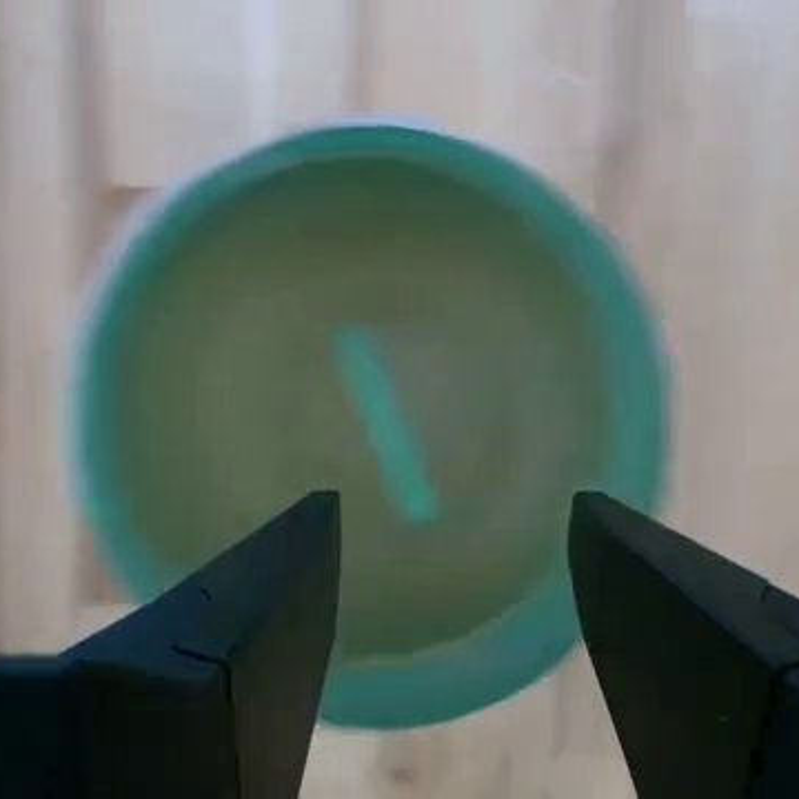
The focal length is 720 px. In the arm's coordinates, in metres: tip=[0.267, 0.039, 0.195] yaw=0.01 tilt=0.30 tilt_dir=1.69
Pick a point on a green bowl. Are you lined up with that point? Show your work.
Green bowl: at (376, 422)
Where the gripper would land: (427, 432)
Error right in the image ≈ -0.020 m
Error up in the image ≈ 0.003 m
Image right, in the arm's axes = (cos(yaw), sin(yaw)) = (cos(0.01), sin(0.01)) = (1.000, 0.010)
Image up, in the arm's axes = (-sin(yaw), cos(yaw)) = (-0.010, 1.000)
Move = error right · image right + error up · image up = -0.020 · (1.000, 0.010) + 0.003 · (-0.010, 1.000) = (-0.020, 0.003) m
Goal = tip + move = (0.267, 0.039) + (-0.020, 0.003) = (0.247, 0.042) m
Distance to move = √((-0.020)² + 0.003²) = 0.02022 m
Lined up (within 0.02 m)? 0.02022 ≥ 0.02, so no
